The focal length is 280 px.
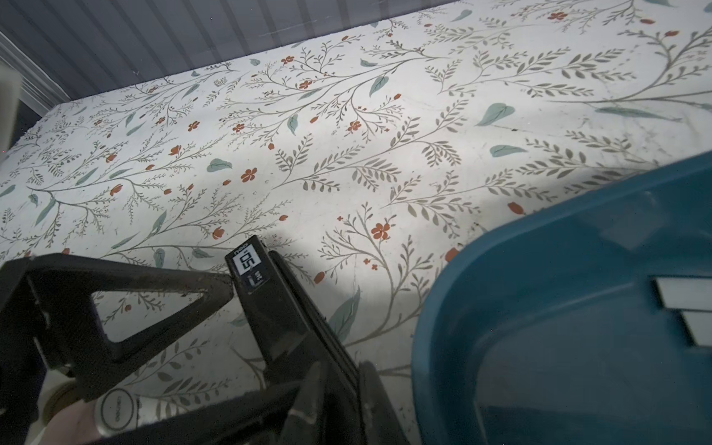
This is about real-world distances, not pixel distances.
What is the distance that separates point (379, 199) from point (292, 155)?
0.101 m

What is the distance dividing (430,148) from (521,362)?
0.489 feet

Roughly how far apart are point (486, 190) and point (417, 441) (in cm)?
14.3

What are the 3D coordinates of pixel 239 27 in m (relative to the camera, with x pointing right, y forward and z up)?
(-0.182, 0.424, 0.285)

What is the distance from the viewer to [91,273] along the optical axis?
117 millimetres

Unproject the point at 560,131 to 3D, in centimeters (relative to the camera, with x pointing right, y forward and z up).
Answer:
(14.4, 20.6, 6.1)

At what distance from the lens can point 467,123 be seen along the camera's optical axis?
0.231 metres

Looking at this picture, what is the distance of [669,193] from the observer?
101mm

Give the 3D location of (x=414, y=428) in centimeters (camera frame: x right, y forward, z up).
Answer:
(2.6, 13.2, -8.8)

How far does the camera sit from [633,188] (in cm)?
10.1

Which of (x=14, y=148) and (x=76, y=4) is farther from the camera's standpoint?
(x=14, y=148)

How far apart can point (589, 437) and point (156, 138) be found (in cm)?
44.6

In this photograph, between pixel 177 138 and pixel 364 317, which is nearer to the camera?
pixel 364 317

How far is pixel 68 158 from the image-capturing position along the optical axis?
370 millimetres

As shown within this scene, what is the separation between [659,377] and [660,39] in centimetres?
25.0

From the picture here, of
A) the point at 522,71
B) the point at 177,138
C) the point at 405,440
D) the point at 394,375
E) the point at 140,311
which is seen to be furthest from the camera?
the point at 177,138

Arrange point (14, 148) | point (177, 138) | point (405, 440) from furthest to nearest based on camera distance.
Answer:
point (14, 148) → point (177, 138) → point (405, 440)

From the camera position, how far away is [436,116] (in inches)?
9.61

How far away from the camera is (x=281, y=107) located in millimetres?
310

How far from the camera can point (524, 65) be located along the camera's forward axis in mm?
253

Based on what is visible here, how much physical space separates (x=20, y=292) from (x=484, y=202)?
231 mm

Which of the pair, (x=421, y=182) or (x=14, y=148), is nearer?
(x=421, y=182)

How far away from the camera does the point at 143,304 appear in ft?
0.681
